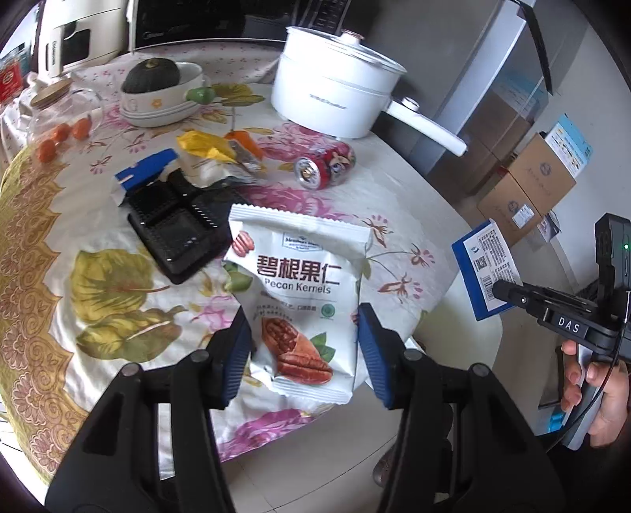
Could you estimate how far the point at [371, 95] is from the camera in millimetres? ~337 mm
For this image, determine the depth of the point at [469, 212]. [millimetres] ~1040 mm
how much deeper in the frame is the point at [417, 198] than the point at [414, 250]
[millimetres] ~78 mm
